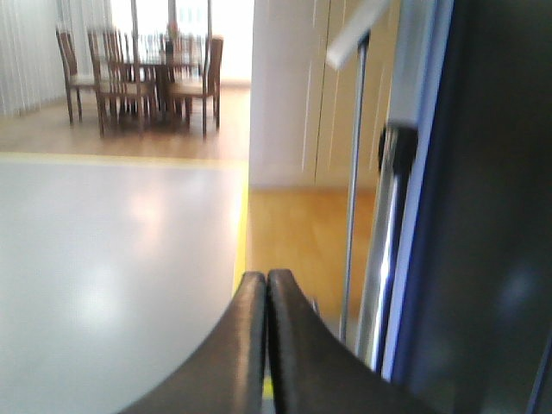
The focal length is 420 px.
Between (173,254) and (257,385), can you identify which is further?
(173,254)

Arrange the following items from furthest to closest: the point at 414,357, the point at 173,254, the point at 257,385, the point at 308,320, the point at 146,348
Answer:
the point at 173,254 > the point at 146,348 > the point at 414,357 > the point at 308,320 > the point at 257,385

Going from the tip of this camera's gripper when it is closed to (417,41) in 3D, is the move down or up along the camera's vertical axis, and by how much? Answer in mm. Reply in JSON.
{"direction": "up", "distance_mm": 351}

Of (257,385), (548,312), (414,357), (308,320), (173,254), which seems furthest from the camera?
(173,254)

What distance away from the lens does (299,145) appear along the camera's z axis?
3.094 m

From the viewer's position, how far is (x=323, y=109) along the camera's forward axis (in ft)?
9.803

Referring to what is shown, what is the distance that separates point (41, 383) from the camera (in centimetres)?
132.3

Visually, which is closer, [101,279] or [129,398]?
[129,398]

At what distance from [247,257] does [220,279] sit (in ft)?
0.915

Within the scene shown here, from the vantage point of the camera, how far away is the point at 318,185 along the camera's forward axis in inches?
125.14

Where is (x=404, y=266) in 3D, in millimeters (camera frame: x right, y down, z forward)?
(337, 189, 1022)

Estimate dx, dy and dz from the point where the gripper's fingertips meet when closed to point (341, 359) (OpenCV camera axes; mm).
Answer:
(13, -1, -47)

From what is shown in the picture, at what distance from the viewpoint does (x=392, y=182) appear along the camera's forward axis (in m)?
0.938

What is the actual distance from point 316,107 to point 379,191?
7.034 ft

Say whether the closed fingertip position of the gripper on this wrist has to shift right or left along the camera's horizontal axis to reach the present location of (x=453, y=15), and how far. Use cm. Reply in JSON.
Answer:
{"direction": "right", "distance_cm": 37.3}

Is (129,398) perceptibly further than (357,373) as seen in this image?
Yes

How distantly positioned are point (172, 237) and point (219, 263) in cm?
38.0

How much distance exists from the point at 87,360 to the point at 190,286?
51.5cm

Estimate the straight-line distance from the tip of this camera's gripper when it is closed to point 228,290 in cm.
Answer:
175.5

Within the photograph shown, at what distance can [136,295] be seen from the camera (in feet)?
5.819

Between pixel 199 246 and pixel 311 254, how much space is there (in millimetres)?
578

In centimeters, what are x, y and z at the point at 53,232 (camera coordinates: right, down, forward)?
(-112.3, 23.7, 229.9)

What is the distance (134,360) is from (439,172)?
3.748ft

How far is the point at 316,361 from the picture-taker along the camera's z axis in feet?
0.239

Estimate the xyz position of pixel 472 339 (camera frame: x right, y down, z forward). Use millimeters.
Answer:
(401, 291, 825)

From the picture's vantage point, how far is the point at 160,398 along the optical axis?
2.40 inches

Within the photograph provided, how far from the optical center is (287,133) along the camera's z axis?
10.079 ft
